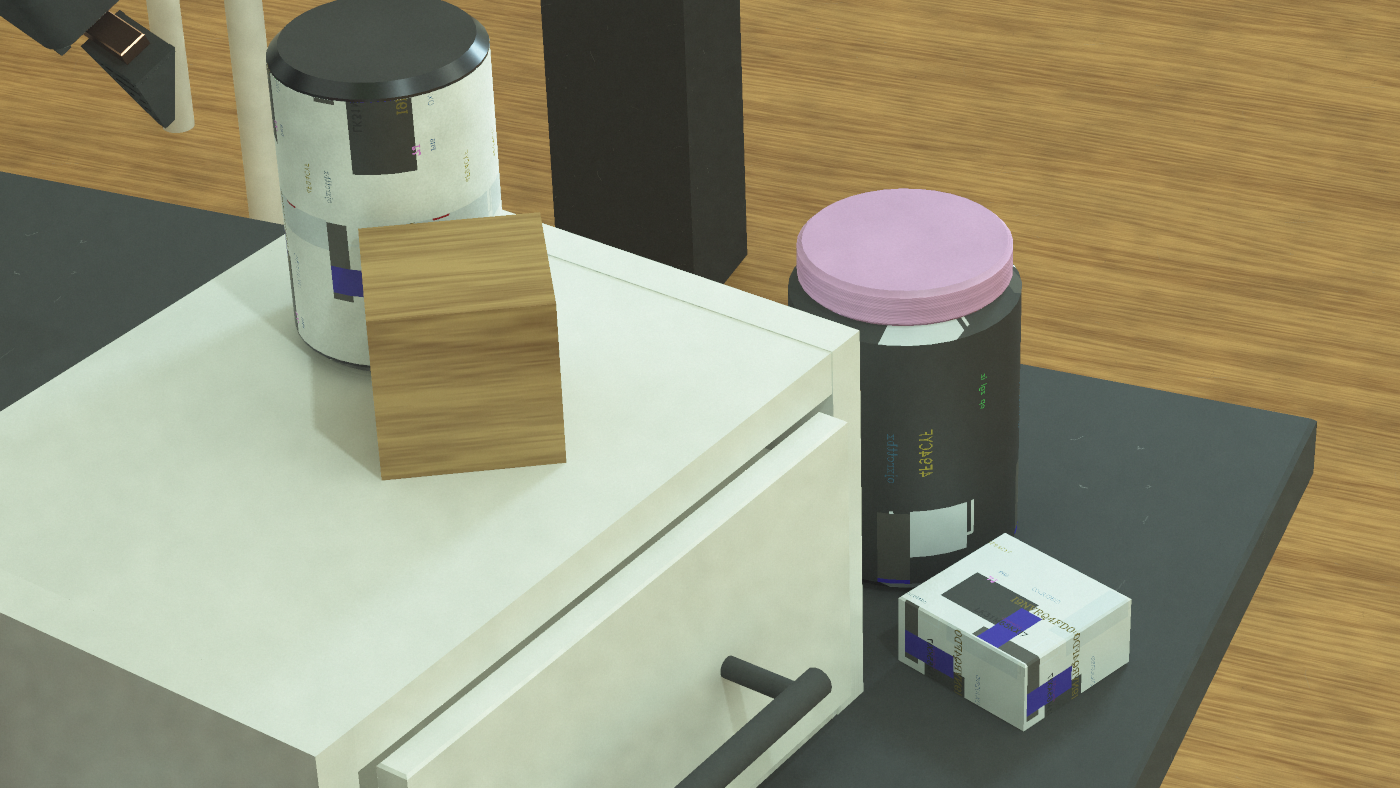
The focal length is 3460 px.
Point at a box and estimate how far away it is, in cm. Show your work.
Location: (1014, 630)
Edges: (927, 580), (1101, 678)
Size in the image = √((1101 − 927)² + (678 − 580)²) = 200 px
True size ≈ 7.3 cm
Distance = focal length × true size / size in the image = 3460 × 7.3 / 200 = 126.3 cm
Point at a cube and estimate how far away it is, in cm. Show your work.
Location: (462, 346)
Edges: (452, 220), (475, 471)
Size in the image = √((475 − 452)² + (471 − 220)²) = 252 px
True size ≈ 8.4 cm
Distance = focal length × true size / size in the image = 3460 × 8.4 / 252 = 115.3 cm
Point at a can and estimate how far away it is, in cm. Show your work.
Location: (374, 144)
Edges: (280, 191), (498, 173)
Size in the image = √((498 − 280)² + (191 − 173)²) = 219 px
True size ≈ 7.2 cm
Distance = focal length × true size / size in the image = 3460 × 7.2 / 219 = 113.8 cm
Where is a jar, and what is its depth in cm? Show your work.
Location: (924, 369)
Edges: (879, 191), (975, 550)
Size in the image = √((975 − 879)² + (550 − 191)²) = 372 px
True size ≈ 14.1 cm
Distance = focal length × true size / size in the image = 3460 × 14.1 / 372 = 131.1 cm
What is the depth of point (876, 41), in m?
3.126
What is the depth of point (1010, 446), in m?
1.310
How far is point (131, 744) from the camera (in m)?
1.051
